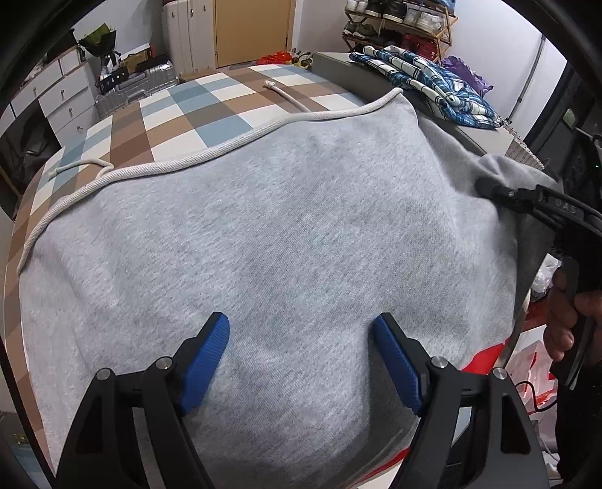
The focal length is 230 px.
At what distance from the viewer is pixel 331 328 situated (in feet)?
0.354

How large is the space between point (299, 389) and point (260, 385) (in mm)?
17

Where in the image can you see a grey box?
(485, 135)

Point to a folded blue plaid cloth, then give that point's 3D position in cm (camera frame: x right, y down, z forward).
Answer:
(424, 83), at (20.4, -27.9, 25.1)

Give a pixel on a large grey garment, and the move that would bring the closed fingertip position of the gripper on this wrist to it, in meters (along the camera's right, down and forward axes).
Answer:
[263,233], offset (-0.019, -0.049, 0.002)

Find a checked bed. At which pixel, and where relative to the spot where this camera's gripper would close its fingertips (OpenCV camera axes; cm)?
(181,113), offset (-18.2, -26.2, 14.9)

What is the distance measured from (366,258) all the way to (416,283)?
1.31 inches

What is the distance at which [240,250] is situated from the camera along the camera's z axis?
0.419 feet

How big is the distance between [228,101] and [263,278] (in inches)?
12.87

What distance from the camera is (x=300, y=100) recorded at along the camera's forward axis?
1.011 ft

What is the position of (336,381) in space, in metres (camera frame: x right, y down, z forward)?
(0.018, 0.056, 0.095)

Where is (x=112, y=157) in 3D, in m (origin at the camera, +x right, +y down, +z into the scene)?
(-0.261, -0.141, 0.228)

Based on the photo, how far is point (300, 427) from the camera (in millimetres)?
82

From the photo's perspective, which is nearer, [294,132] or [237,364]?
[237,364]

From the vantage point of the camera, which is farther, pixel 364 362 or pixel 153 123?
pixel 153 123

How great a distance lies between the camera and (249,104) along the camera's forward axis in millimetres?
294

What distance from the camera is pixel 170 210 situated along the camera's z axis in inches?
5.49

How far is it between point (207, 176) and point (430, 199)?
0.543 feet

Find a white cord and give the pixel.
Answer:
[210,154]

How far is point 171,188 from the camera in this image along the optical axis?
5.96 inches

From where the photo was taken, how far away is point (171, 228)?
0.132 m

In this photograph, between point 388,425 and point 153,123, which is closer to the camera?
point 388,425
